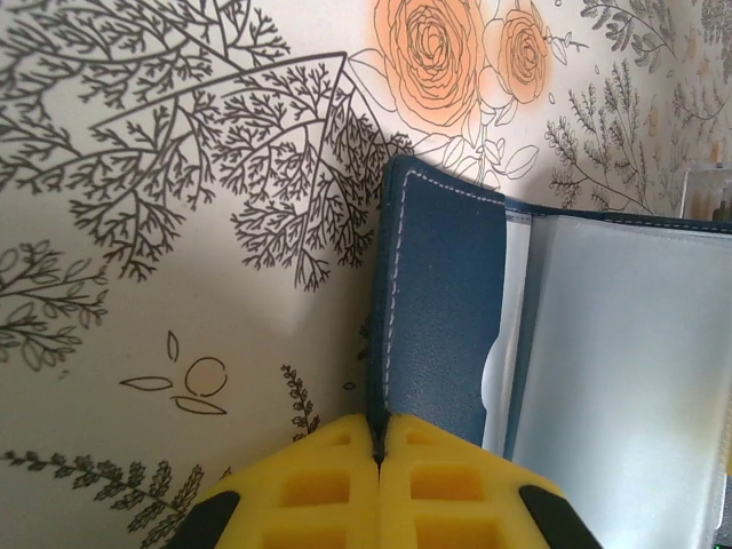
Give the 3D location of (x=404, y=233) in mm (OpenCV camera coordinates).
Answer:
(8, -9, 99)

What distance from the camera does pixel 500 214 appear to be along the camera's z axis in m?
0.126

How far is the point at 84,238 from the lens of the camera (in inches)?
2.49

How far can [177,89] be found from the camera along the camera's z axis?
2.73 inches

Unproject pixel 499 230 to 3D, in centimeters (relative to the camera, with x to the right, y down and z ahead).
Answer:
(3.7, -1.3, 12.6)

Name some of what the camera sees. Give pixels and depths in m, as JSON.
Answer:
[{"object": "navy cover", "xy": [440, 310], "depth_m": 0.110}]

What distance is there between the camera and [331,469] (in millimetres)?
70

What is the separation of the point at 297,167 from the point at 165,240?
2.8 cm

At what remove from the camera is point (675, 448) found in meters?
0.129

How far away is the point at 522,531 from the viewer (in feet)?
0.175

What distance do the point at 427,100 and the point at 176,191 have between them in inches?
2.53

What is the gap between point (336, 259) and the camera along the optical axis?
9.4cm

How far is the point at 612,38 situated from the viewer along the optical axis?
172 mm

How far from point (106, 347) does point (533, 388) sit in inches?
4.72

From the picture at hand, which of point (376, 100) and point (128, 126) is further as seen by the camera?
point (376, 100)

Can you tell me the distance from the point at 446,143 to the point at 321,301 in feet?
0.174

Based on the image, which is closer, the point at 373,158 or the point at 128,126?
the point at 128,126

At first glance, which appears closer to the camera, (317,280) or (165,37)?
(165,37)
